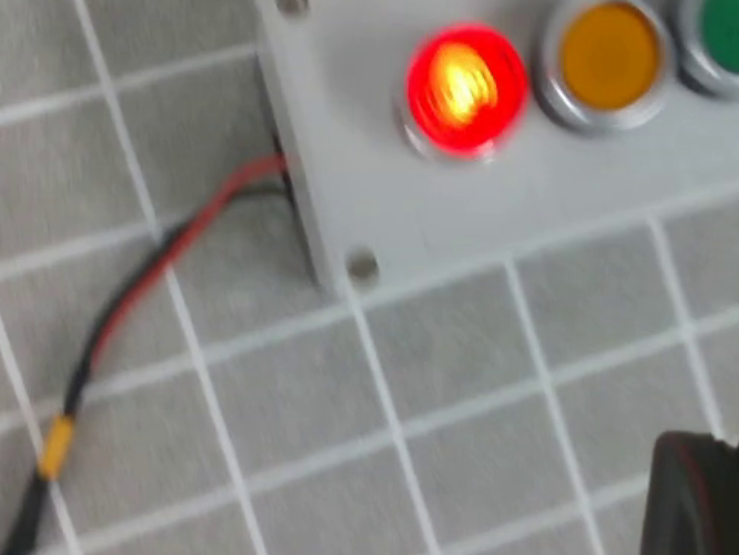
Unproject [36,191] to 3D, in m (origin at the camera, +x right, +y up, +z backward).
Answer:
(-0.092, 0.024, -0.261)

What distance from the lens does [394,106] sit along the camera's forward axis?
20.8 centimetres

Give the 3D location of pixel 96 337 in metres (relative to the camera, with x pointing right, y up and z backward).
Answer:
(-0.075, -0.017, -0.256)

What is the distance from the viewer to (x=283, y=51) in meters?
0.207

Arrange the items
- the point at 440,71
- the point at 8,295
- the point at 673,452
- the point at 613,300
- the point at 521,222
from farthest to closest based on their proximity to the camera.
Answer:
the point at 613,300, the point at 8,295, the point at 521,222, the point at 440,71, the point at 673,452

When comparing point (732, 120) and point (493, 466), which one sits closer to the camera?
point (732, 120)

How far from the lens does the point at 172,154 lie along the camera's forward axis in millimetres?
266

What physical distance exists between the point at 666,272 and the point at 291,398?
0.120 m

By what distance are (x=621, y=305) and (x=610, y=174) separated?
78mm

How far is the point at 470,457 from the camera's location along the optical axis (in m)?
0.275

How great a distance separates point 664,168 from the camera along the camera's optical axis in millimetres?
217

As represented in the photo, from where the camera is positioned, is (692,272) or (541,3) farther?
(692,272)

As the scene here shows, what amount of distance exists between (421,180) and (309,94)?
0.102 ft

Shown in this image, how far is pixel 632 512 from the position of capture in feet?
0.924

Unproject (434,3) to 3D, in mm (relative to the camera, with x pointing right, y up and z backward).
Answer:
(14, 61, -211)

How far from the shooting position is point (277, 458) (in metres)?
0.267

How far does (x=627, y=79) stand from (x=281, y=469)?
0.467ft

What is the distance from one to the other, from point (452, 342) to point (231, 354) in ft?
0.213

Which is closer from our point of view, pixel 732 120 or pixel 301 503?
pixel 732 120

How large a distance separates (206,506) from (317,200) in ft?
0.350

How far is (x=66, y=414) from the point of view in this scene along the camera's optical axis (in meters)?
0.251

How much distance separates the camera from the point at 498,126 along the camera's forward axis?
195 millimetres

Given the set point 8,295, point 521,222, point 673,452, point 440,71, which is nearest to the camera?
point 673,452
